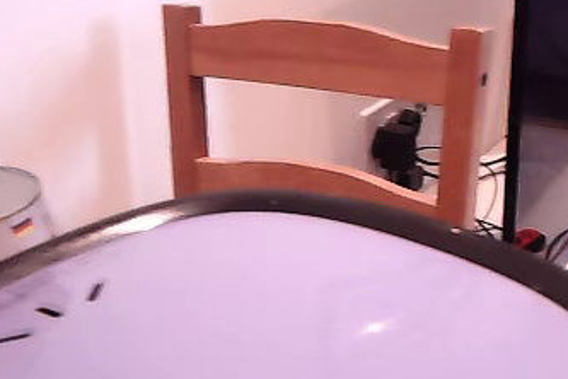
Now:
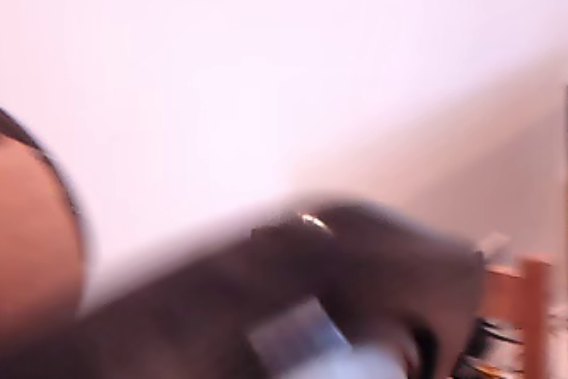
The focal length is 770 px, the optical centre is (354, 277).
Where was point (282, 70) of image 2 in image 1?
out of view
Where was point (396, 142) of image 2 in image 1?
out of view
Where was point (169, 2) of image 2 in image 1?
out of view
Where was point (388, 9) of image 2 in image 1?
out of view
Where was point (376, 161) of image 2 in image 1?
out of view
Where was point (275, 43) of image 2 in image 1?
out of view
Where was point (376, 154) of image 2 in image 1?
out of view
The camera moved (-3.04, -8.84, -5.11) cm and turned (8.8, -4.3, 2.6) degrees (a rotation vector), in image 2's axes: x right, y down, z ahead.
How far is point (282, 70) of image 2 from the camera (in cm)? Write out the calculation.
In image 1: out of view, so can't triangulate
Depth by eye ~ 88.3 cm
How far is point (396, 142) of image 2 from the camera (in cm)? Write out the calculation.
In image 1: out of view, so can't triangulate
Depth by eye ~ 106.7 cm
